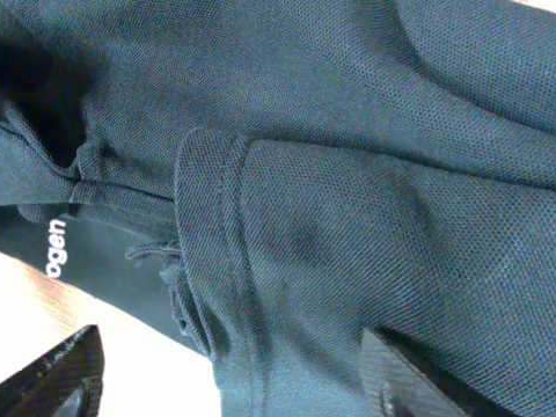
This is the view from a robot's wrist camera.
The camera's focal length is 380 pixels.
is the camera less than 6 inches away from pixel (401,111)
Yes.
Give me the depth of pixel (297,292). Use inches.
About 4.1 inches.
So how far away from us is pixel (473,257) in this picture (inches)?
About 3.5 inches.
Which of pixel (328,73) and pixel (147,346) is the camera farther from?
Pixel (147,346).
